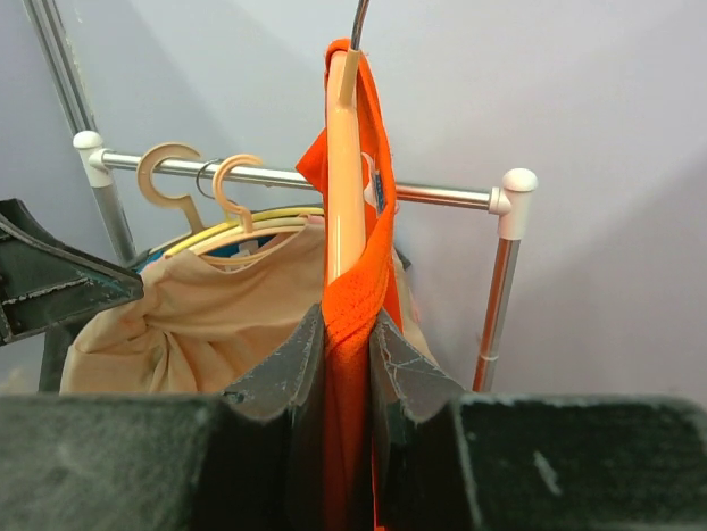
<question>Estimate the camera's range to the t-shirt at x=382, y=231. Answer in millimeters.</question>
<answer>Approx. 136 mm</answer>
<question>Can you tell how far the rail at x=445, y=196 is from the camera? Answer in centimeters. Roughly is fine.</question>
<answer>Approx. 41 cm</answer>
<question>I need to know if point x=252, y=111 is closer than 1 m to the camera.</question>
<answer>Yes</answer>
